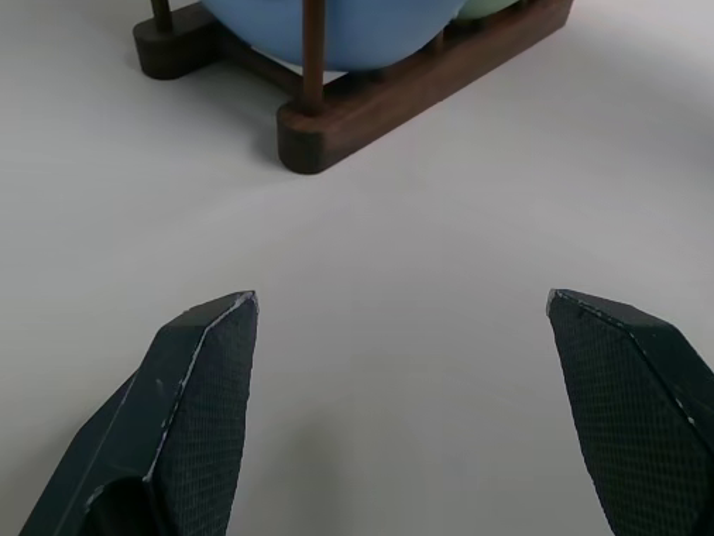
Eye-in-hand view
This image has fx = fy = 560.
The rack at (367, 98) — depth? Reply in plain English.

Somewhere near 0.232m.

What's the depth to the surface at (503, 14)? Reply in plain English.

Around 0.289m.

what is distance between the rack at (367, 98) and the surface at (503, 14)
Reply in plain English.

Somewhere around 0.111m.

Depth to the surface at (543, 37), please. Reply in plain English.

Maybe 0.324m.

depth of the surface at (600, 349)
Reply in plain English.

Depth: 0.085m.

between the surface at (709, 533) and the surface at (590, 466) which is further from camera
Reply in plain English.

The surface at (590, 466) is further.

